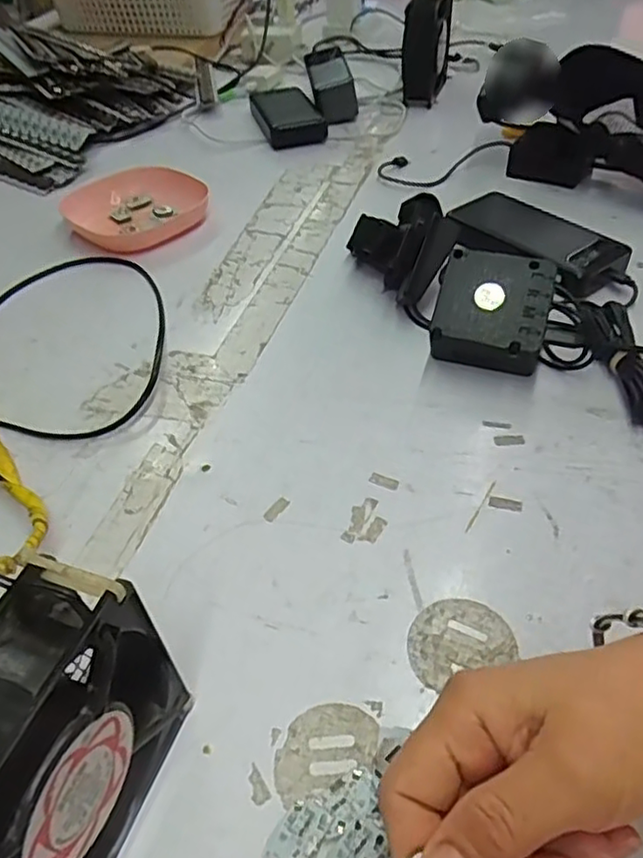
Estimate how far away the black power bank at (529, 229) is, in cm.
56.8
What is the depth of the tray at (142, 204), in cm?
66.3
